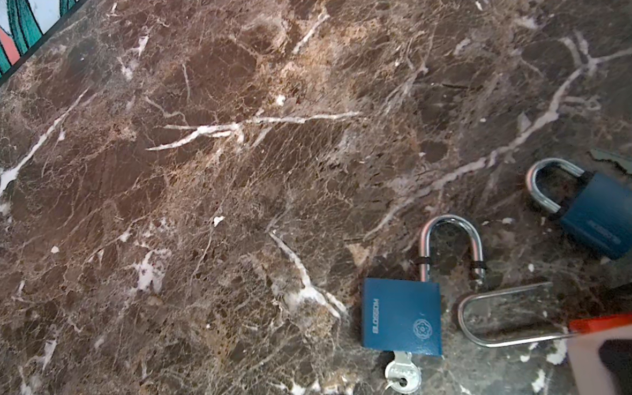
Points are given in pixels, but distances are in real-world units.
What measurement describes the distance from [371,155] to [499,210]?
0.087 meters

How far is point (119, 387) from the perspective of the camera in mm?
228

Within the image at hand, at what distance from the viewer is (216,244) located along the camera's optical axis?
25.5 centimetres

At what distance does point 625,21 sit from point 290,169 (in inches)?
9.72

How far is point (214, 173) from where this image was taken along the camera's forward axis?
0.886 ft

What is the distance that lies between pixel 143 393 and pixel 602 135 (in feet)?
1.116

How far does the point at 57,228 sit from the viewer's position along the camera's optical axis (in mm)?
263

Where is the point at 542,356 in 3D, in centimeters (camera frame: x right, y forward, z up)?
(12.7, 22.9, -8.5)

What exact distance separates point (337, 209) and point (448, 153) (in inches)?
3.27

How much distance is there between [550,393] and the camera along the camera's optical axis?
223 mm

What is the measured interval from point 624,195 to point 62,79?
0.427 metres

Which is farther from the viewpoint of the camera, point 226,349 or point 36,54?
point 36,54

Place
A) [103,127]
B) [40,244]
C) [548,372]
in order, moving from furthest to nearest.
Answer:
1. [103,127]
2. [40,244]
3. [548,372]

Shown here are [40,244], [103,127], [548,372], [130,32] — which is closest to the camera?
[548,372]

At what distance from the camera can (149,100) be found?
293 mm

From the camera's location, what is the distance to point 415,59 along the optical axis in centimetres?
29.0

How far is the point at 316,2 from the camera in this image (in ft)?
1.020

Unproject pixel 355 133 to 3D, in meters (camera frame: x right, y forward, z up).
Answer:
(0.026, 0.275, 0.044)

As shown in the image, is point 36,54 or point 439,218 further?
point 36,54

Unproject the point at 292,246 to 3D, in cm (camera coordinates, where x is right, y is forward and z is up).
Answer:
(-1.9, 25.2, -3.2)

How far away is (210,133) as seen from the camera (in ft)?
0.921

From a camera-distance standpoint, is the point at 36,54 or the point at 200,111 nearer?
the point at 200,111

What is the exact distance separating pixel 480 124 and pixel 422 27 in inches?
3.34
